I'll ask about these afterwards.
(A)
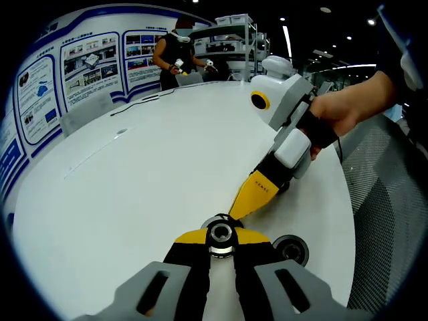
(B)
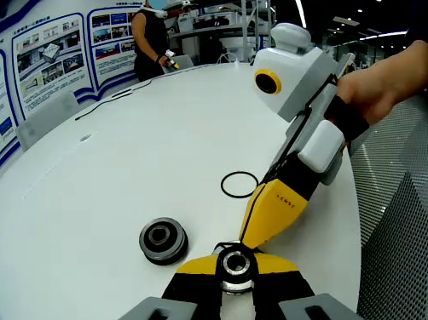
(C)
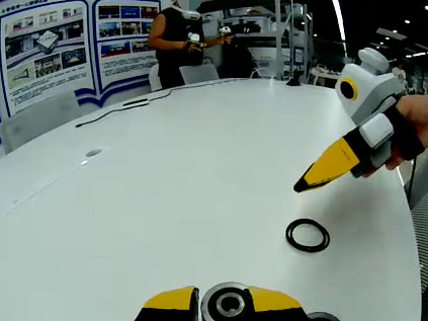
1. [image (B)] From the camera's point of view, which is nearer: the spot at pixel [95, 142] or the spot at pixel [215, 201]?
The spot at pixel [215, 201].
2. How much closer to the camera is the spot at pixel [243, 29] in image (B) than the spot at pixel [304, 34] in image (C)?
103.0 cm.
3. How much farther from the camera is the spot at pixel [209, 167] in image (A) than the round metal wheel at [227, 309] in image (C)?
10.7 cm.
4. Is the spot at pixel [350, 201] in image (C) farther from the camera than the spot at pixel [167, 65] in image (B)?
No.
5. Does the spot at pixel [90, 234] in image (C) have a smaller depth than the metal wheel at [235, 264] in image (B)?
No.
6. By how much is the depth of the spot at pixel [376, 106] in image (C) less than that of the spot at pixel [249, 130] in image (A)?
15.5 cm.
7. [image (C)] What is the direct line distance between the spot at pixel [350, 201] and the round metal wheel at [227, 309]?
21.5 cm.
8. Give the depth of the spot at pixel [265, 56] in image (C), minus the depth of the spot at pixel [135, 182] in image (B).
284.4 cm.
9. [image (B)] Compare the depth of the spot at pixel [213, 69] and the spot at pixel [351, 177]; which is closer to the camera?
The spot at pixel [351, 177].
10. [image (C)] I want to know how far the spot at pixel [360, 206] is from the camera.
22.7 cm.
